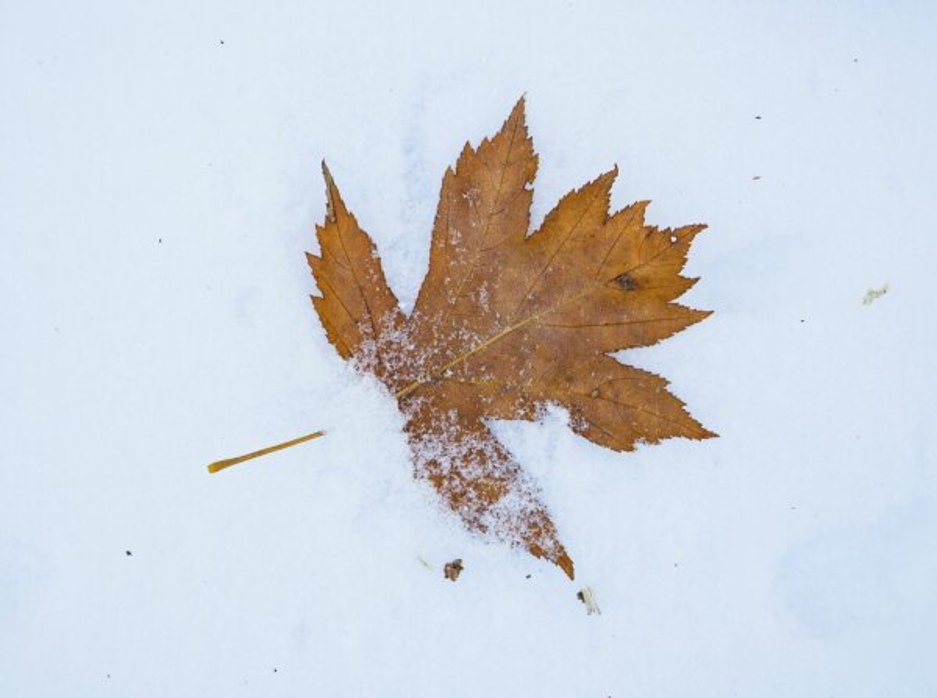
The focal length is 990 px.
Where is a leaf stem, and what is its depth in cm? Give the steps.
Location: (261, 452)
Edges: (208, 469), (324, 431)
Size in pixels = sqrt((324 - 208)^2 + (469 - 431)^2) = 122 px
True size: about 3.8 cm
Depth = focal length * true size / size in pixels = 990 * 3.8 / 122 = 30.8 cm
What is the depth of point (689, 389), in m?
0.32
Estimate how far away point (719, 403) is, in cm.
31.6
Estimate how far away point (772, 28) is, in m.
0.32
